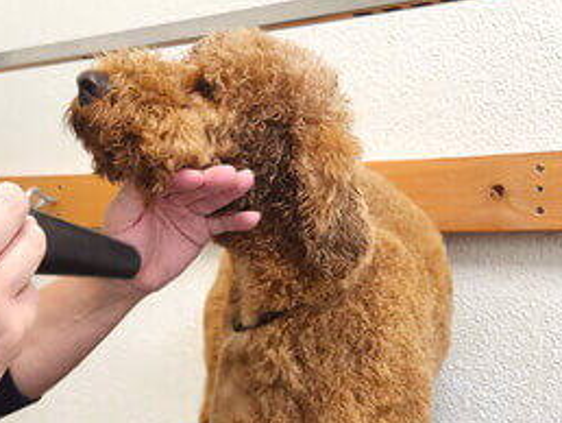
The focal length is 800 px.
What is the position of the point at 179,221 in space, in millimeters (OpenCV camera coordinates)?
(-98, 10, 768)

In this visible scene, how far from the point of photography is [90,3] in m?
1.52

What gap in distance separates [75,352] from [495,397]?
0.60 metres

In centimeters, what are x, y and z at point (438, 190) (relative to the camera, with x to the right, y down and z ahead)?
(21, -2, 108)

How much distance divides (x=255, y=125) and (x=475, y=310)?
19.6 inches

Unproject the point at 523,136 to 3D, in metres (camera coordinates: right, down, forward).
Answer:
(0.31, -0.09, 1.06)

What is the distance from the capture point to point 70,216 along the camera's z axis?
1491 mm

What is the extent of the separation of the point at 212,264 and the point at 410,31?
481mm

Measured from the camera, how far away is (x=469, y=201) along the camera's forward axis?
106 centimetres

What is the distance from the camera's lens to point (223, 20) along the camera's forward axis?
86cm

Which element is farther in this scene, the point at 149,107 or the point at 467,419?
the point at 467,419

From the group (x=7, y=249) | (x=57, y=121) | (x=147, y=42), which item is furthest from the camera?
(x=57, y=121)

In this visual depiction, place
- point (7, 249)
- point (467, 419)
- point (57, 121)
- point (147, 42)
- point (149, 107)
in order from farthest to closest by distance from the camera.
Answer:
point (57, 121) → point (467, 419) → point (147, 42) → point (149, 107) → point (7, 249)

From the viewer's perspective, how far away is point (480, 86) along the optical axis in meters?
1.09

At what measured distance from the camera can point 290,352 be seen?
0.80 m

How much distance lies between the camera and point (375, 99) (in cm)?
117

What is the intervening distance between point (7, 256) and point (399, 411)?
19.4 inches

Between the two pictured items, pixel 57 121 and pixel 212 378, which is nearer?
pixel 212 378

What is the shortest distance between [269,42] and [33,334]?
36 cm

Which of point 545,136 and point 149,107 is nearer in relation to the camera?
point 149,107

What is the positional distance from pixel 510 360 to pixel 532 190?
0.23 meters

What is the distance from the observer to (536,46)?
41.4 inches

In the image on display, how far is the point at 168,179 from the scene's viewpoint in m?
0.70
